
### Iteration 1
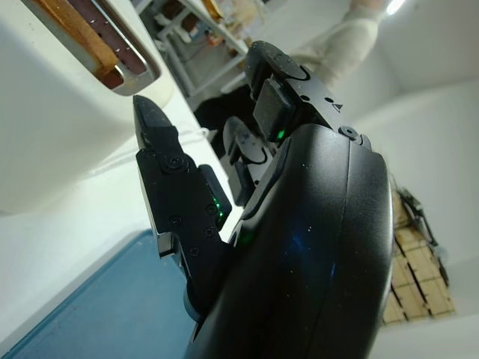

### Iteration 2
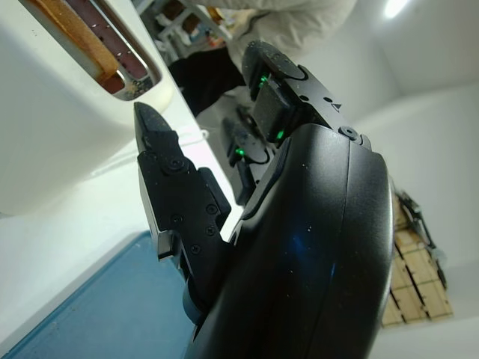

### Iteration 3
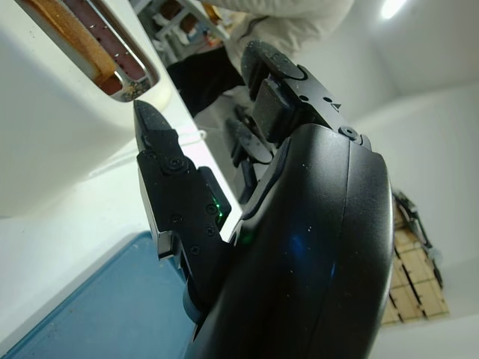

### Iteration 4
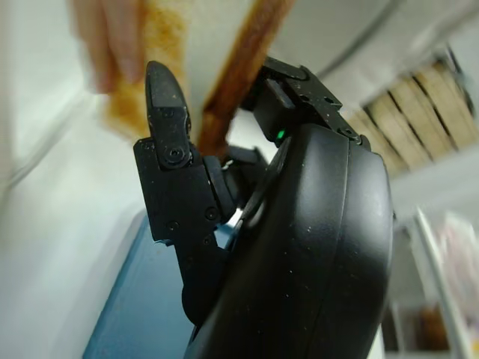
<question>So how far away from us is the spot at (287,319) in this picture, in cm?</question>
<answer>4.9 centimetres</answer>
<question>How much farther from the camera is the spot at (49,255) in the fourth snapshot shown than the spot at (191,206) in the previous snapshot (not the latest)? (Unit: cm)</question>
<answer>7.8 centimetres</answer>
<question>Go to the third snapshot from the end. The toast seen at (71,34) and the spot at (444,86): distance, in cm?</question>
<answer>335.5 centimetres</answer>
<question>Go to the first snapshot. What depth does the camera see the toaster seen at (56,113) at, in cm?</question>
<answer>12.2 centimetres</answer>
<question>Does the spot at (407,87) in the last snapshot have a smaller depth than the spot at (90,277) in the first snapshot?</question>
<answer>no</answer>
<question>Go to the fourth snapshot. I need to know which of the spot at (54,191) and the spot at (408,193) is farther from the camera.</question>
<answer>the spot at (408,193)</answer>
